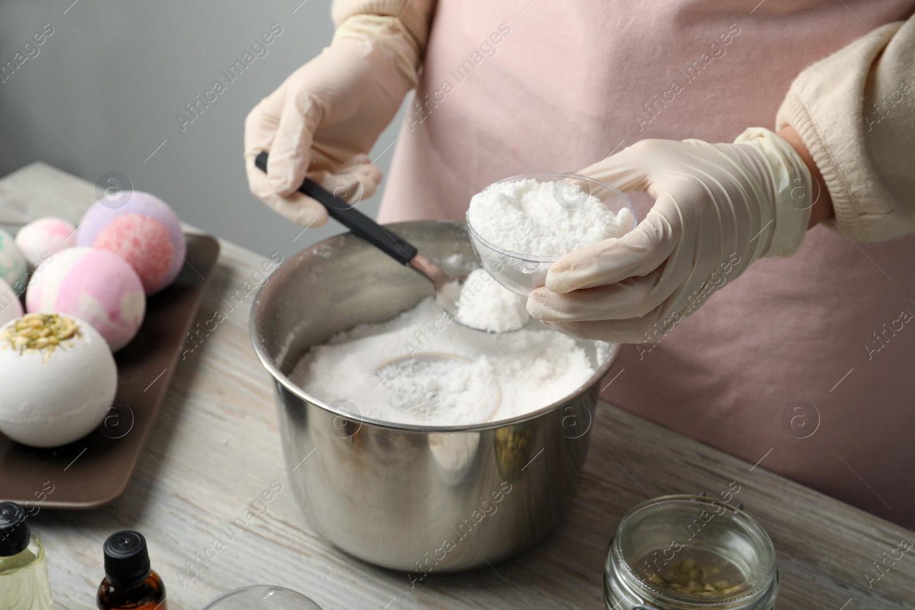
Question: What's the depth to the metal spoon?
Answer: around 0.641m

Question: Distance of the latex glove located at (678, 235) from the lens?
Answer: around 0.525m

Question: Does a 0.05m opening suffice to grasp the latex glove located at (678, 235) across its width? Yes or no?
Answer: no

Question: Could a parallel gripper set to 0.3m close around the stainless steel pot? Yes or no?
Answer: yes

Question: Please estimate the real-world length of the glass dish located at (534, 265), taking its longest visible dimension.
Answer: around 0.071m

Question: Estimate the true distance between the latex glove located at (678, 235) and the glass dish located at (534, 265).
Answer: around 0.075m

